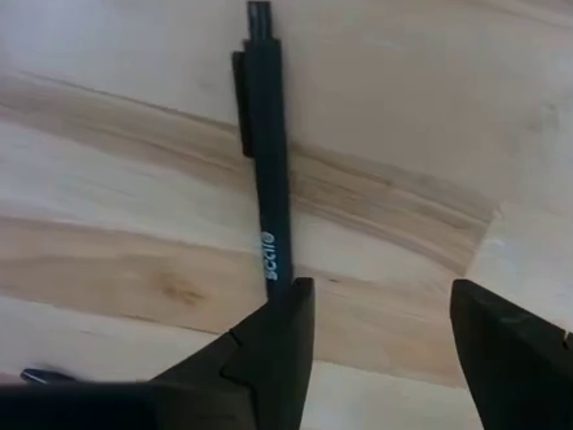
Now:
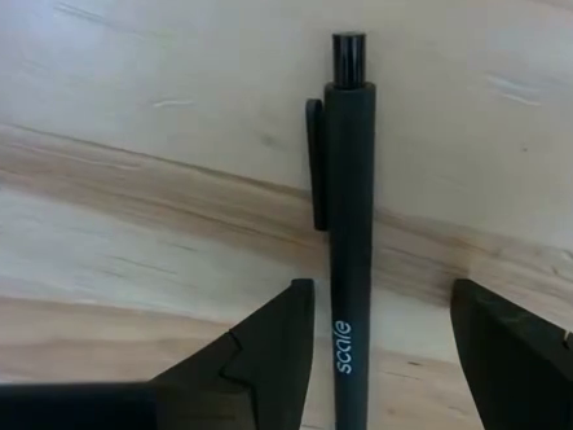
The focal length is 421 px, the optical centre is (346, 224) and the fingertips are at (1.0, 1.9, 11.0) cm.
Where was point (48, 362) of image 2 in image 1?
[30, 276]
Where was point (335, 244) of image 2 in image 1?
[260, 171]
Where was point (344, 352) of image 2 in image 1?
[270, 260]
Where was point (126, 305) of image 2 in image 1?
[97, 224]
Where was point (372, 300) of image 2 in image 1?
[292, 221]
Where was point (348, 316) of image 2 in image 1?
[272, 230]
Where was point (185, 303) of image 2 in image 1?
[145, 223]
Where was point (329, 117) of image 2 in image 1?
[248, 65]
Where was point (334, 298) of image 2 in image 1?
[258, 213]
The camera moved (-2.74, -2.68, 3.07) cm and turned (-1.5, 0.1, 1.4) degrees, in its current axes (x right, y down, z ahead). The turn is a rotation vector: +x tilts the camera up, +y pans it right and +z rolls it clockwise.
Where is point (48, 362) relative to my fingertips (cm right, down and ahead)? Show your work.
Match in image 1: (30, 276)
Lens distortion: small
With the camera's turn undone = (30, 276) rotated by (1.5, -0.1, -1.4) degrees = (31, 273)
Shift in y = 273 - 362 = -89 px
Pixels from centre = 273 - 224 = 49 px
Depth = (focal length * move down - pixels from centre * move ahead) / shift = (421 * (-2.68) - 49 * 3.07) / (-89) = (-1128.28 - 150.43) / (-89) = -1278.71 / (-89) = 14.4 cm
Right of the camera = (x - centre x) * depth / focal length = (48 - 346) * 14.4 / 421 = -10.2 cm
Down from the camera = (y - centre y) * depth / focal length = (362 - 224) * 14.4 / 421 = 4.7 cm
Offset = (right, down, depth) - fingertips = (-10.2, 4.7, 14.4) - (1.0, 1.9, 11.0) = (-11.2, 2.8, 3.4) cm
Between the fingers? no
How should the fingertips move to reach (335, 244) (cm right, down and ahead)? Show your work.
Match in image 1: (260, 171)
Lens distortion: small
With the camera's turn undone = (260, 171) rotated by (1.5, -0.1, -1.4) degrees = (258, 162)
Shift in y = 162 - 244 = -82 px
Pixels from centre = 162 - 224 = -62 px
Depth = (focal length * move down - pixels from centre * move ahead) / shift = (421 * (-2.68) - (-62) * 3.07) / (-82) = (-1128.28 - (-190.34)) / (-82) = -937.94 / (-82) = 11.4 cm
Right of the camera = (x - centre x) * depth / focal length = (335 - 346) * 11.4 / 421 = -0.3 cm
Down from the camera = (y - centre y) * depth / focal length = (244 - 224) * 11.4 / 421 = 0.5 cm
Offset = (right, down, depth) - fingertips = (-0.3, 0.5, 11.4) - (1.0, 1.9, 11.0) = (-1.3, -1.4, 0.4) cm
Between the fingers? maybe
